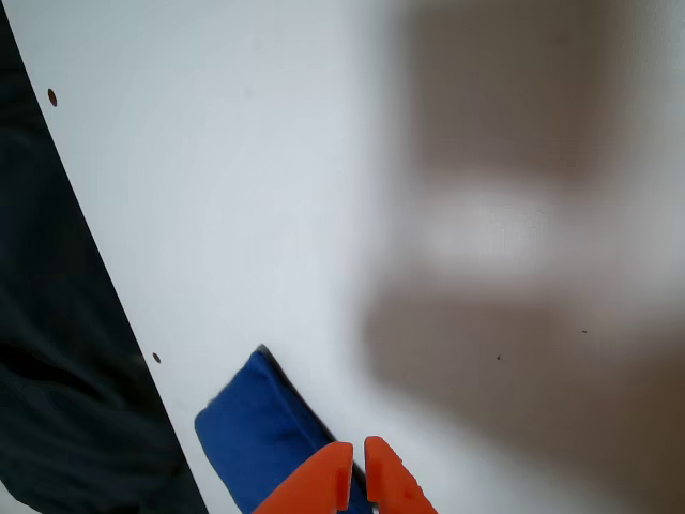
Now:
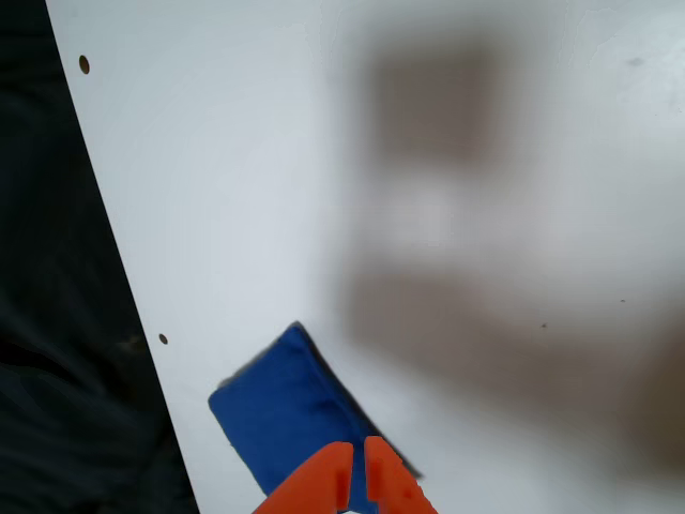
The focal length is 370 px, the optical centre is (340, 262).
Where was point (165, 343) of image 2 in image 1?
[158, 362]
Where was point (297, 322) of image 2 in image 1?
[262, 346]
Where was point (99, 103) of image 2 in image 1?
[69, 133]
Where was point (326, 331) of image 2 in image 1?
[293, 355]
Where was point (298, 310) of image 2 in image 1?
[264, 332]
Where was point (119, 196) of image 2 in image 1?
[99, 222]
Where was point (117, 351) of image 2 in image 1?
[133, 365]
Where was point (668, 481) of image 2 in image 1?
out of view
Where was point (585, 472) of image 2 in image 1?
out of view
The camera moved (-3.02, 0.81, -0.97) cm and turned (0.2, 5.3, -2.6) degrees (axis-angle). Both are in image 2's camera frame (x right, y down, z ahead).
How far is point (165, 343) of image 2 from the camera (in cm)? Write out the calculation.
Same point in image 1: (158, 362)
Lens distortion: small
Without the rotation = (158, 362) rotated by (-0.2, -5.3, 2.6) degrees = (108, 359)
Disparity in x = 108 - 165 = -57 px
Pixels from centre = 108 - 340 = -232 px
Depth = (focal length * move right - pixels from centre * move ahead) / disparity = (370 * (-3.02) - (-232) * (-0.97)) / (-57) = (-1117.4 - 225.04) / (-57) = -1342.44 / (-57) = 23.6 cm
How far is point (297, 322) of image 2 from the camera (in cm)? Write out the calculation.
Same point in image 1: (262, 346)
Lens distortion: small
Without the rotation = (262, 346) rotated by (-0.2, -5.3, 2.6) degrees = (221, 345)
Disparity in x = 221 - 297 = -76 px
Pixels from centre = 221 - 340 = -119 px
Depth = (focal length * move right - pixels from centre * move ahead) / disparity = (370 * (-3.02) - (-119) * (-0.97)) / (-76) = (-1117.4 - 115.43) / (-76) = -1232.83 / (-76) = 16.2 cm
